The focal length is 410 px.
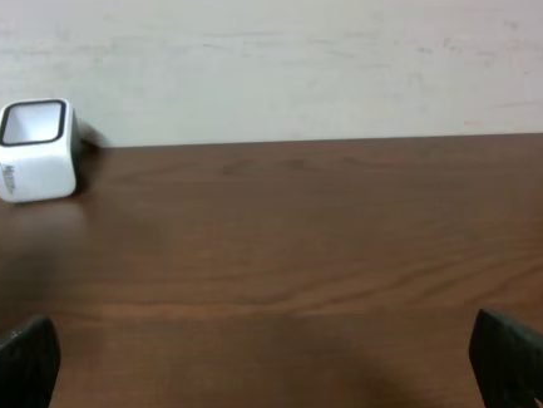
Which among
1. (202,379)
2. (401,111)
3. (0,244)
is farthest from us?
(401,111)

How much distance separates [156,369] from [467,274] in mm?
266

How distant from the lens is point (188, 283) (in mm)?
347

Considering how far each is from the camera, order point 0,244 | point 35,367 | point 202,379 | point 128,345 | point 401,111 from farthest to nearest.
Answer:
1. point 401,111
2. point 0,244
3. point 128,345
4. point 202,379
5. point 35,367

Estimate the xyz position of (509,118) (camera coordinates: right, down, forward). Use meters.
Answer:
(0.365, -0.131, 0.631)

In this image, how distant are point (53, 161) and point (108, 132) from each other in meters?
0.15

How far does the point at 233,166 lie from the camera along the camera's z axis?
0.54 m

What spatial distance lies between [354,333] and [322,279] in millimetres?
61

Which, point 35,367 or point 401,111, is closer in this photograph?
point 35,367

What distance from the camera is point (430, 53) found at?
0.57 meters

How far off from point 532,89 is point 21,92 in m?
0.74

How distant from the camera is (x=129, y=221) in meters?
0.43

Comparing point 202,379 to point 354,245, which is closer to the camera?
point 202,379

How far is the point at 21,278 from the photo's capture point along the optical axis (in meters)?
0.35

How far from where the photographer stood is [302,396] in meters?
0.26

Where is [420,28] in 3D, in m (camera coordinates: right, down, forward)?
(0.202, -0.238, 0.553)

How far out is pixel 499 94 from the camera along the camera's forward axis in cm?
61.1

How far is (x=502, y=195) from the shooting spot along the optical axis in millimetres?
476

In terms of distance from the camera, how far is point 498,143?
60.5 cm

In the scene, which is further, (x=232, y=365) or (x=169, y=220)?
(x=169, y=220)

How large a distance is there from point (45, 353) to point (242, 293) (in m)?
0.25

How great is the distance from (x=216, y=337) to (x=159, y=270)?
0.09 m

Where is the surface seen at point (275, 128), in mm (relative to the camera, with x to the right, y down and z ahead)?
(5, -112, 606)
